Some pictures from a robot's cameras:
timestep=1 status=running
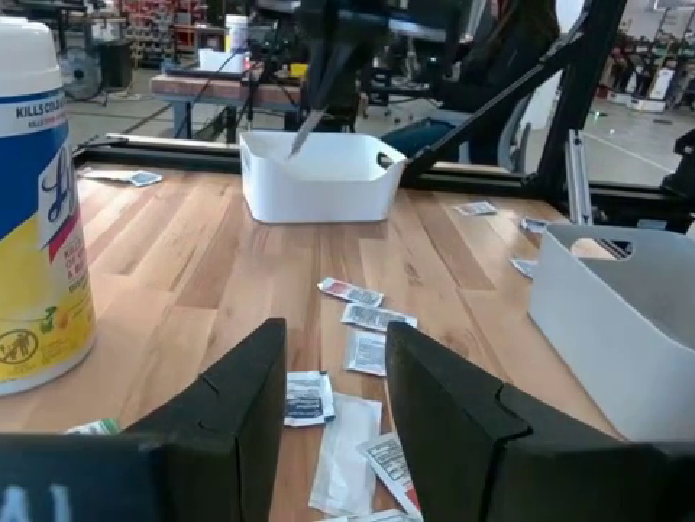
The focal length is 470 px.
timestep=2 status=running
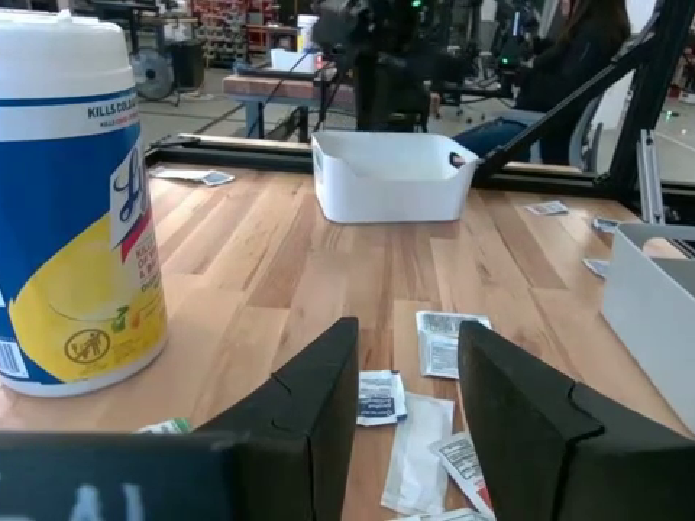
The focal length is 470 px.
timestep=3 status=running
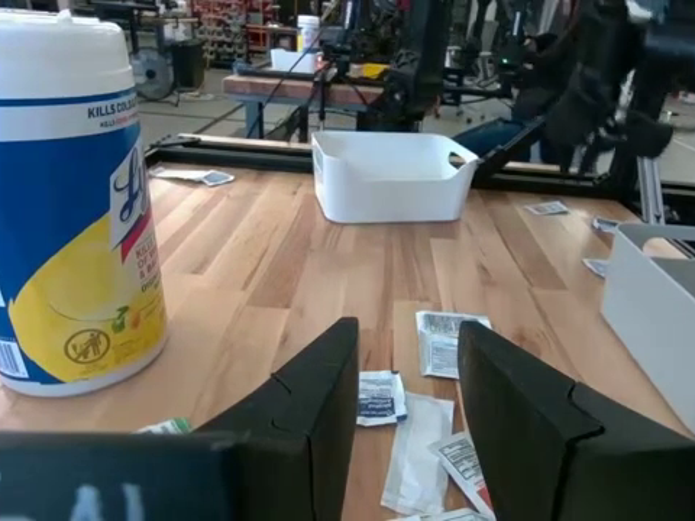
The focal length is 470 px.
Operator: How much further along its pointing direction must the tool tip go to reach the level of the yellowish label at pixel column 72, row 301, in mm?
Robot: Approximately 147 millimeters.
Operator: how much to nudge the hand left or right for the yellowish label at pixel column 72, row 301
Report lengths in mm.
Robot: Left 186 millimeters.
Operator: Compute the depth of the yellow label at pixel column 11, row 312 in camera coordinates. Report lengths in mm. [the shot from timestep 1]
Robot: Approximately 273 millimeters.
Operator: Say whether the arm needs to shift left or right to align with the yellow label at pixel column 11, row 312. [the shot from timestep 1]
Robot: Left.
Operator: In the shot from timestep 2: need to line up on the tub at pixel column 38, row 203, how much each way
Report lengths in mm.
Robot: Left 183 millimeters, up 4 millimeters.
